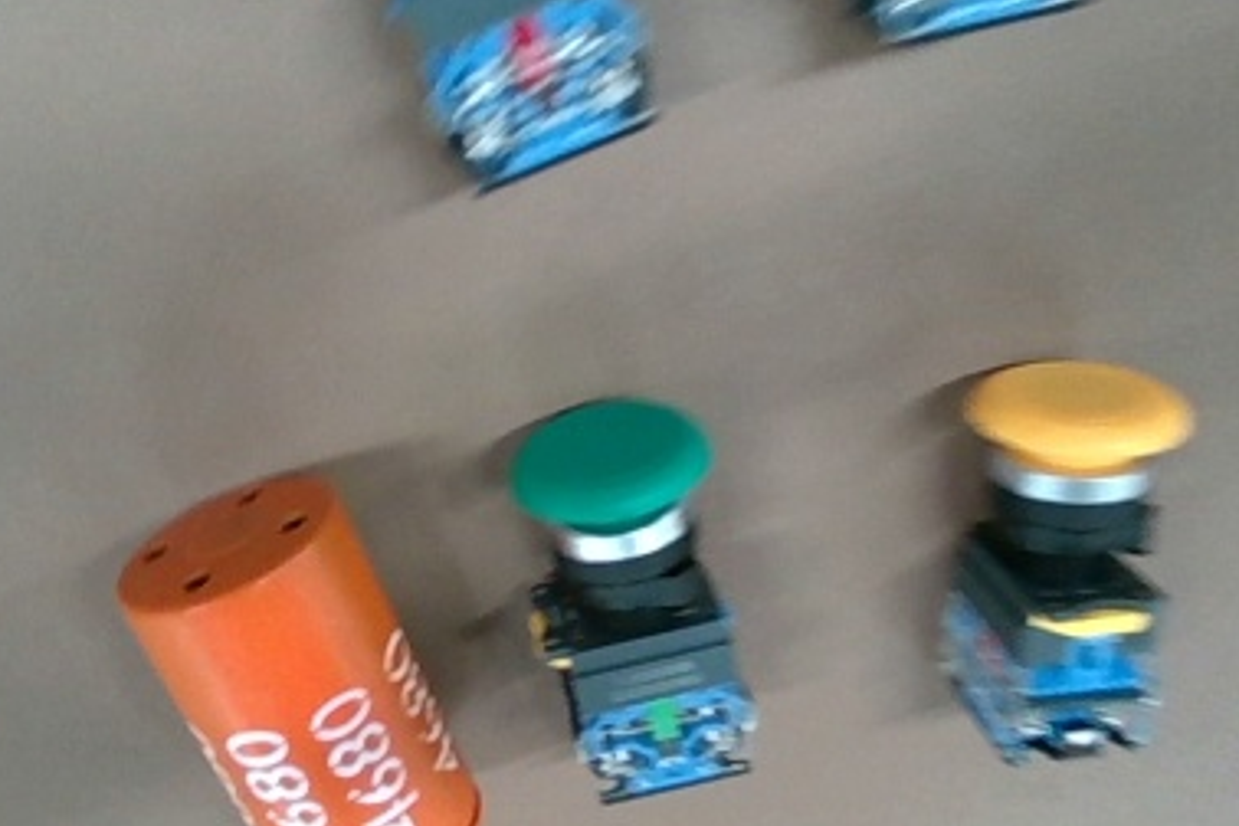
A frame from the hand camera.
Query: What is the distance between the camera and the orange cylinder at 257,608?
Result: 22.3 cm
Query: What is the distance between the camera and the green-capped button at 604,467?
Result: 23.8 cm
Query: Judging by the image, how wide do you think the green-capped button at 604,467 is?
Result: 3.7 cm
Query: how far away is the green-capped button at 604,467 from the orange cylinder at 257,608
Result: 6.9 cm
